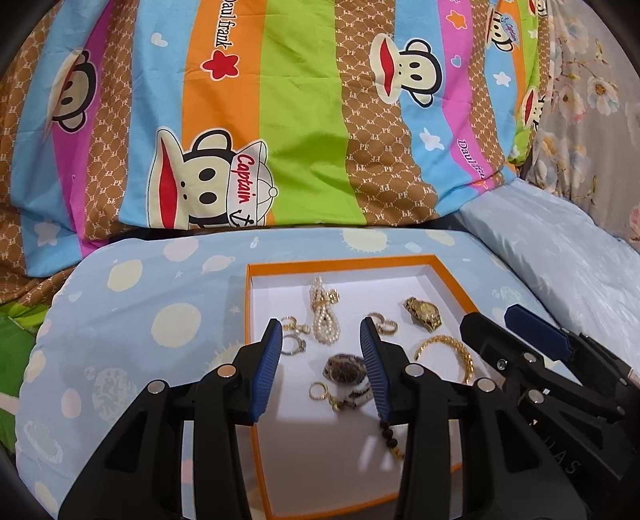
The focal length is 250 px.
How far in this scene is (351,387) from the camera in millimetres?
160

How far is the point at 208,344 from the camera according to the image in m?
0.182

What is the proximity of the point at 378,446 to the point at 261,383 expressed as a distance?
11.6 cm

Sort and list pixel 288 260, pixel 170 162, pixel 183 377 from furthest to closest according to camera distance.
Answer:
pixel 170 162
pixel 288 260
pixel 183 377

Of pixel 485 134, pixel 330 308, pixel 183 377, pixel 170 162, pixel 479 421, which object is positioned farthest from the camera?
pixel 485 134

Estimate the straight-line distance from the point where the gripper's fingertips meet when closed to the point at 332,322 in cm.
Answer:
8.3

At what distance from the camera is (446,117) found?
46.2 cm

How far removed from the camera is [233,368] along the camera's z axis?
3.04 inches

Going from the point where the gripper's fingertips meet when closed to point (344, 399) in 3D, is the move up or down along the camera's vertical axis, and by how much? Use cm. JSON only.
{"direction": "down", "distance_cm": 6.4}

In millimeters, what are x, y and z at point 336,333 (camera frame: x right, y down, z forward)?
(14, 63, 203)

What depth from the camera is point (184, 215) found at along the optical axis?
1.097 ft

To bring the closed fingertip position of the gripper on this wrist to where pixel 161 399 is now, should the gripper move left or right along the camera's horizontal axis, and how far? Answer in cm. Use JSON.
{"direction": "left", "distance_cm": 5.1}

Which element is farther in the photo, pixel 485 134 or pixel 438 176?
pixel 485 134

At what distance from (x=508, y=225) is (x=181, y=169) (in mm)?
552

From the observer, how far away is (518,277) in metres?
0.294

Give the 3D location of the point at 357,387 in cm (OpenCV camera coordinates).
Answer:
(2.7, 9.2, 16.0)

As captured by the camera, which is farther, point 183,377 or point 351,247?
point 351,247

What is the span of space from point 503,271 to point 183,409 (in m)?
0.410

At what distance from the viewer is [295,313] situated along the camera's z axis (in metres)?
0.218

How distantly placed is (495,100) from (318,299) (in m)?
0.797

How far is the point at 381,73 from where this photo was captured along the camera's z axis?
1.270ft

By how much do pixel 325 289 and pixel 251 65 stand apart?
39.8 cm

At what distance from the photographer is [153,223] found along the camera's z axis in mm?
321

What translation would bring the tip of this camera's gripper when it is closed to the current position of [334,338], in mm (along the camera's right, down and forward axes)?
(12, 32, 69)

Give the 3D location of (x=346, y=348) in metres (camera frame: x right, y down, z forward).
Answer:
(0.022, 0.074, 0.195)

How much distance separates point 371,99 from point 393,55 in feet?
0.490
